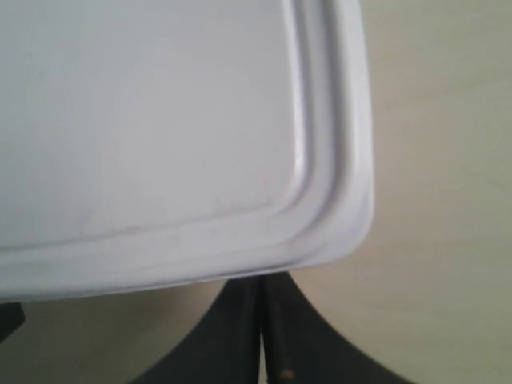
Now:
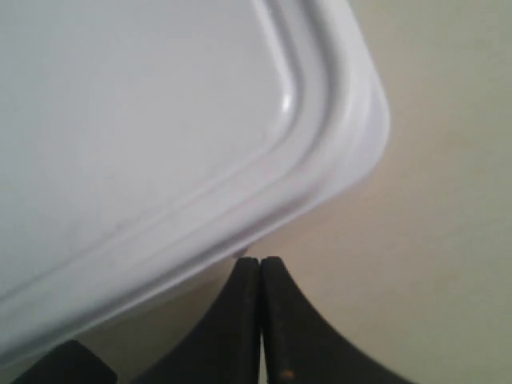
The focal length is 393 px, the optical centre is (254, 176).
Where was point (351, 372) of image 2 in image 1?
on the gripper
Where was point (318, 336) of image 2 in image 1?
on the gripper
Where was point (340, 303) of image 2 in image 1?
out of view
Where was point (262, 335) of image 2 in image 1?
on the gripper
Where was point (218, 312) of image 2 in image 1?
on the gripper
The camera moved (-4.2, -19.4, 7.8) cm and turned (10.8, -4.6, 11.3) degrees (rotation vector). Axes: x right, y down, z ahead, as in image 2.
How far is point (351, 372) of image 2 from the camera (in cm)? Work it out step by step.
In image 1: it moves with the camera, so can't triangulate
Depth by eye: about 6.2 cm
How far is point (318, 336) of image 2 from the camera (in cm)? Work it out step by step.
In image 1: it moves with the camera, so can't triangulate
Depth by eye: about 7.5 cm
